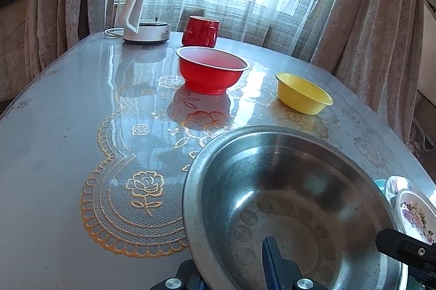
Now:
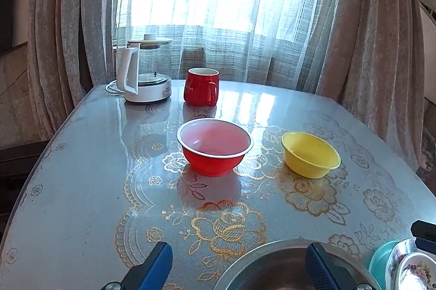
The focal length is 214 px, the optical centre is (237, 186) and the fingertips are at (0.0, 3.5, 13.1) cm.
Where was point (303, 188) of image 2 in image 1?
[295, 119]
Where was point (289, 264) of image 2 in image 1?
[284, 155]
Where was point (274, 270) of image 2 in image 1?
[267, 160]
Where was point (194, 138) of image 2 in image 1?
[192, 56]
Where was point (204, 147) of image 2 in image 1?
[201, 61]
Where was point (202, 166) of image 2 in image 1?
[197, 78]
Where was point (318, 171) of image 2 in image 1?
[311, 105]
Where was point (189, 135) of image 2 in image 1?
[187, 53]
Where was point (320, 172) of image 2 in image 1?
[313, 107]
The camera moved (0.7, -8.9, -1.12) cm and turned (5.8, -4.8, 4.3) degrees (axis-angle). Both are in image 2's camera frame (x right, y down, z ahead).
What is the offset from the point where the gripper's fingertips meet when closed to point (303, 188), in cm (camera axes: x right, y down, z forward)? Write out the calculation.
Match in image 1: (295, 119)
Lens distortion: too large to triangulate
Estimated depth ≈ 34.2 cm
Right of the camera ≈ 10.8 cm
Down from the camera ≈ 0.4 cm
From the fingertips = (right, down, depth) - fingertips = (10.8, 0.4, 34.2) - (0.0, 3.5, 13.1) = (10.8, -3.1, 21.1) cm
Would closing now pinch that exact spot? no
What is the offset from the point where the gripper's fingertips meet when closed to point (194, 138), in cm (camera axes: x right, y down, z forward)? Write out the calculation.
Match in image 1: (192, 56)
Lens distortion: too large to triangulate
Estimated depth ≈ 34.1 cm
Right of the camera ≈ -7.1 cm
Down from the camera ≈ -7.9 cm
From the fingertips = (right, down, depth) - fingertips = (-7.1, -7.9, 34.1) - (0.0, 3.5, 13.1) = (-7.1, -11.4, 21.0) cm
Would closing now pinch that exact spot? no
